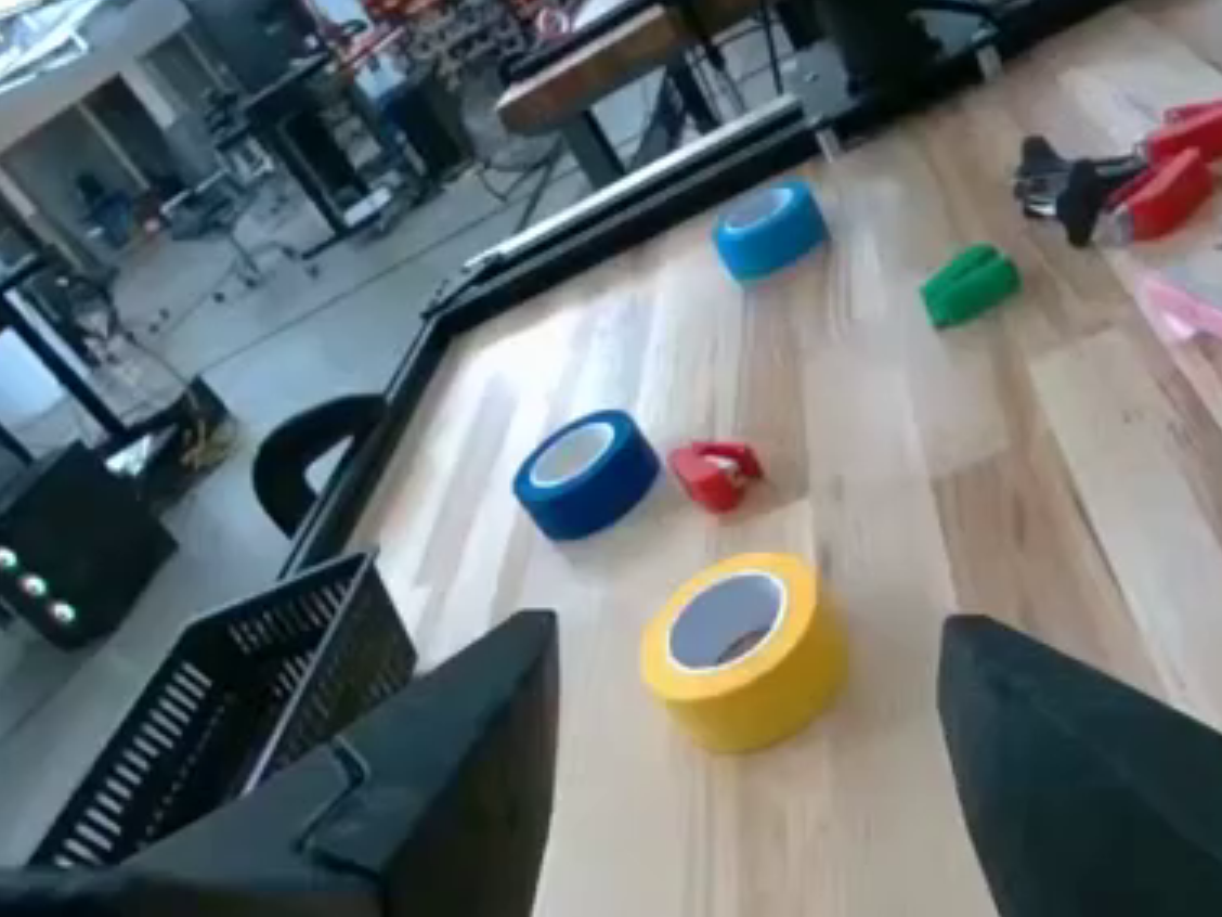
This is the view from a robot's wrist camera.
spatial distance the yellow tape roll seen at <742, 638> to the blue tape roll seen at <589, 469>: 150 mm
farther one between the blue tape roll seen at <589, 469> and the yellow tape roll seen at <742, 638>: the blue tape roll
width of the blue tape roll seen at <589, 469> in scene: 58 mm
